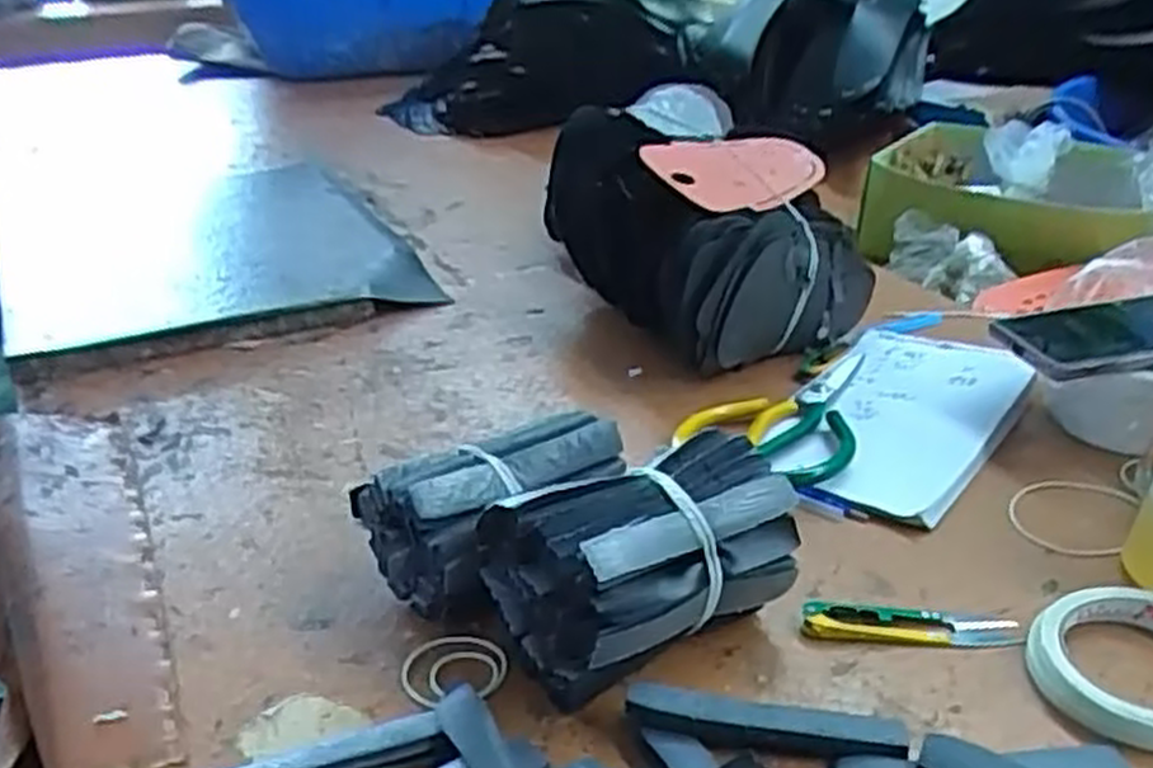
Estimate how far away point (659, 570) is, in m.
0.421
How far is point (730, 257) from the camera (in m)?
0.692
